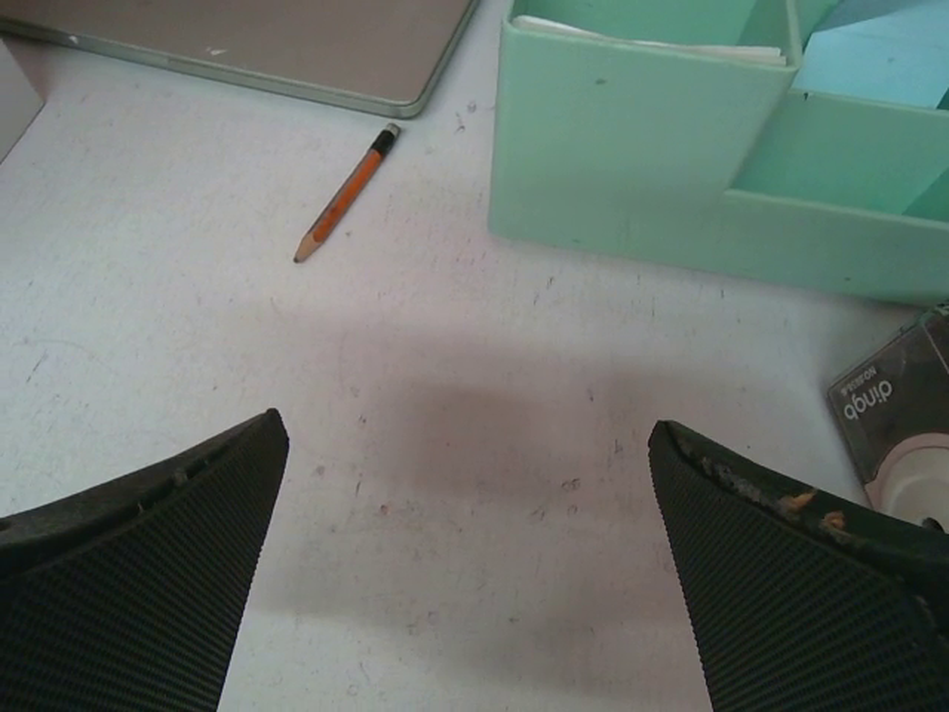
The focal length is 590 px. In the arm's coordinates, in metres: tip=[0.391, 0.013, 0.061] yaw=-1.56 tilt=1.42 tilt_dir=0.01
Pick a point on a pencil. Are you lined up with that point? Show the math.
Pencil: pixel (344, 195)
Spot straight below the gripper: (461, 495)
Offset right in the image ≈ -0.053 m
Offset up in the image ≈ 0.126 m
Image right, in the arm's axes = (cos(yaw), sin(yaw)) = (cos(-1.56), sin(-1.56)) = (0.011, -1.000)
Image up, in the arm's axes = (-sin(yaw), cos(yaw)) = (1.000, 0.011)
Move = offset right * image right + offset up * image up = -0.053 * (0.011, -1.000) + 0.126 * (1.000, 0.011) = (0.125, 0.054) m
New position = tip + move = (0.391, 0.013) + (0.125, 0.054) = (0.516, 0.067) m
Distance to move = sqrt(0.125^2 + 0.054^2) = 0.136 m
Lined up (within 0.02 m)? 0.136 >= 0.02, so no
